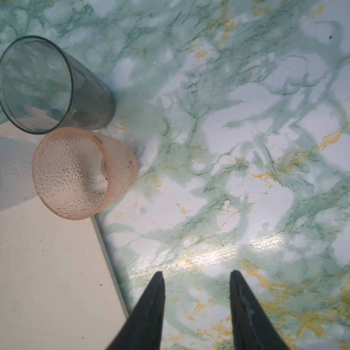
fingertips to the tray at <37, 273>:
29.6 cm
